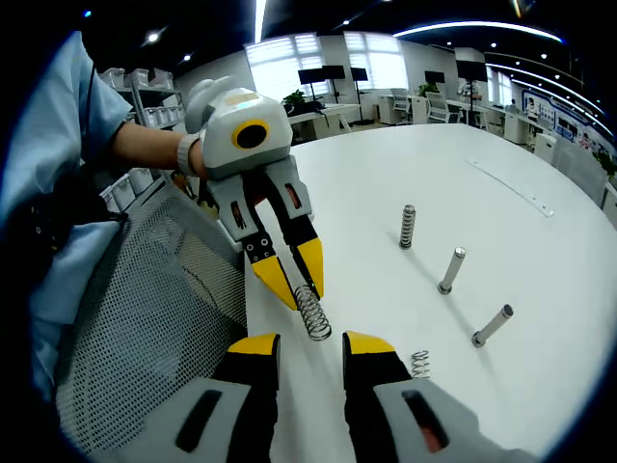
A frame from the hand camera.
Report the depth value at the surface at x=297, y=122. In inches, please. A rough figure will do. About 73 in.
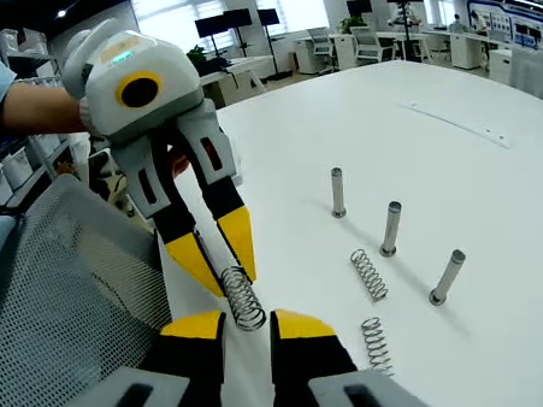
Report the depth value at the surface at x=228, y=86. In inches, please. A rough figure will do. About 104 in.
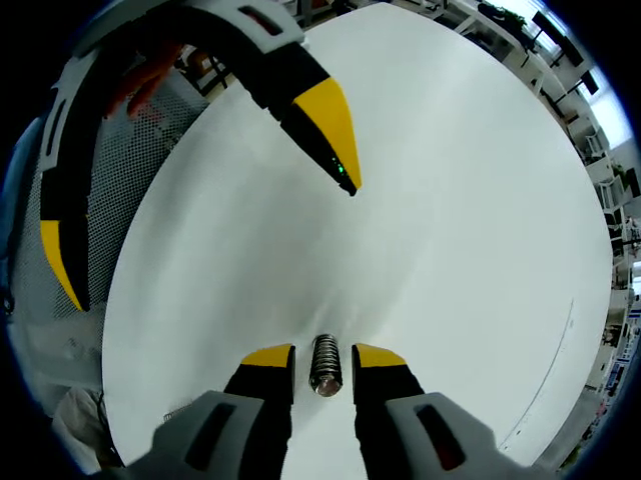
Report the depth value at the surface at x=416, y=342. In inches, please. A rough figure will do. About 5 in.
